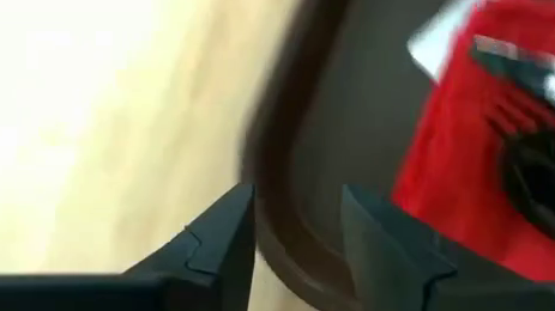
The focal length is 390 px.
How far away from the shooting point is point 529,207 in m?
0.161

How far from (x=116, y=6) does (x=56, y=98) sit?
70 millimetres

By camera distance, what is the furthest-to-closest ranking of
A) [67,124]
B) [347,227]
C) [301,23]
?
[67,124], [301,23], [347,227]

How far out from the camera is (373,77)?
194mm

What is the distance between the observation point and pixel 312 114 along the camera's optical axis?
0.656ft

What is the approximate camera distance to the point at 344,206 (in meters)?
0.103

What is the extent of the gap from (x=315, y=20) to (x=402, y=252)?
0.158m

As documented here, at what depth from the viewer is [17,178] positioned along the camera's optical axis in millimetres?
241

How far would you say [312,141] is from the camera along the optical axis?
0.198 meters

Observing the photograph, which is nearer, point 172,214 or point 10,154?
point 172,214

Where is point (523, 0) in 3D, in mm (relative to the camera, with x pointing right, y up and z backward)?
(106, 67, -165)

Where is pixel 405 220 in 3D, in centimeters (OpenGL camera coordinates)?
(2.6, -1.3, -8.0)

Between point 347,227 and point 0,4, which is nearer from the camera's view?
point 347,227

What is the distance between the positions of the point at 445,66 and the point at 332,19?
0.204 ft

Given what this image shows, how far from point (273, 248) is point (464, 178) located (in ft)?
0.290

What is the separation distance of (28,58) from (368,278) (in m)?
0.263

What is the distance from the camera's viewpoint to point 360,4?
20.0 cm

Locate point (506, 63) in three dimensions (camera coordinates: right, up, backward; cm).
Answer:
(9.9, 4.0, -16.6)

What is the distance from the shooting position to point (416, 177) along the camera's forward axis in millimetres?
172

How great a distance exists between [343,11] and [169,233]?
0.152 m

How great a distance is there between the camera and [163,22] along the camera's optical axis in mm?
229

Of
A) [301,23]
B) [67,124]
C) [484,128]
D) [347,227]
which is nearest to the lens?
[347,227]
